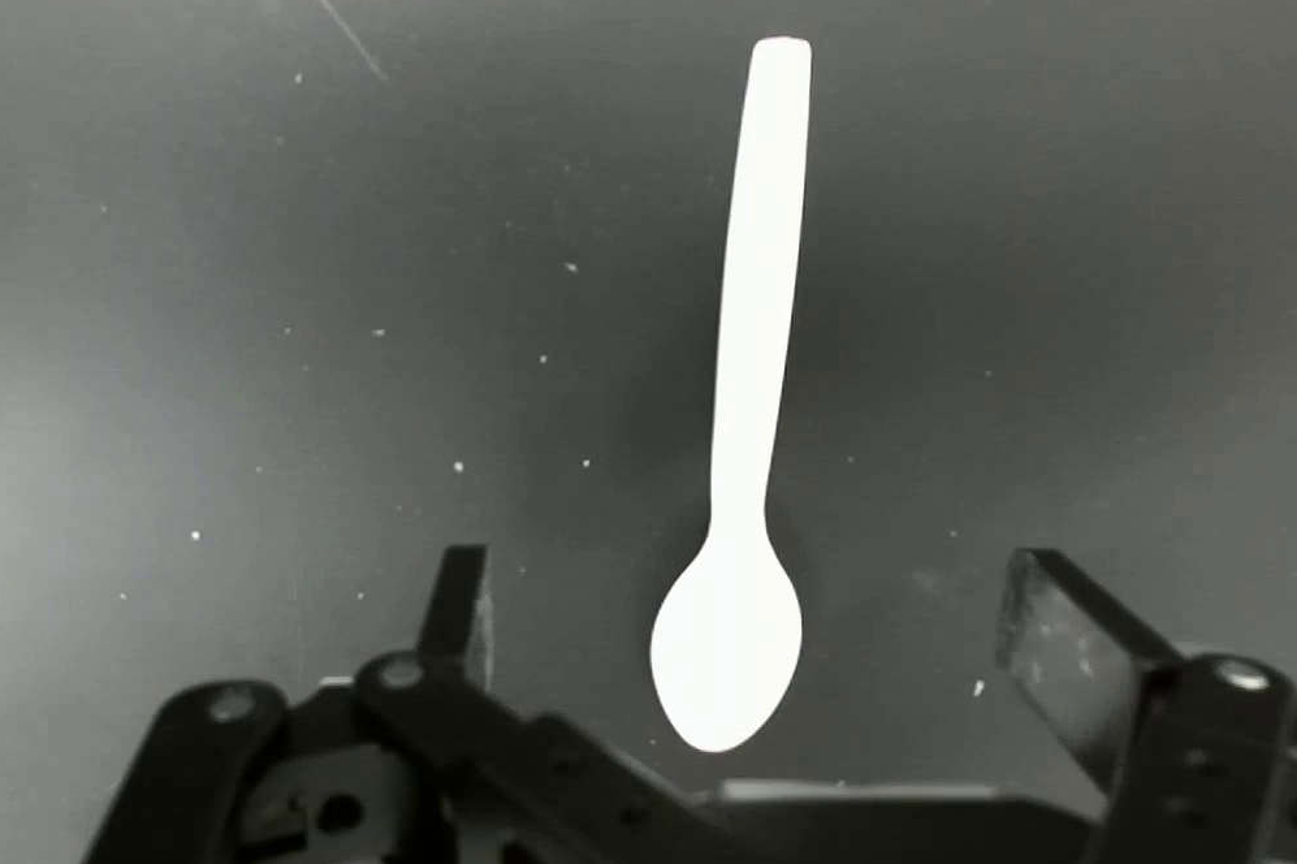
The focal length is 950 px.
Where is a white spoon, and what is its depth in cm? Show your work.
Position in the image: (755, 387)
Edge pixels: (707, 752), (806, 175)
Apparent size = √((806 - 707)² + (752 - 175)²) = 585 px
Actual size ≈ 12.7 cm
Distance from the camera = focal length × actual size / apparent size = 950 × 12.7 / 585 = 20.6 cm
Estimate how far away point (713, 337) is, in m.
0.186
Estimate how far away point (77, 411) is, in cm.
18.7
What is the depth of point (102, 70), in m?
0.166
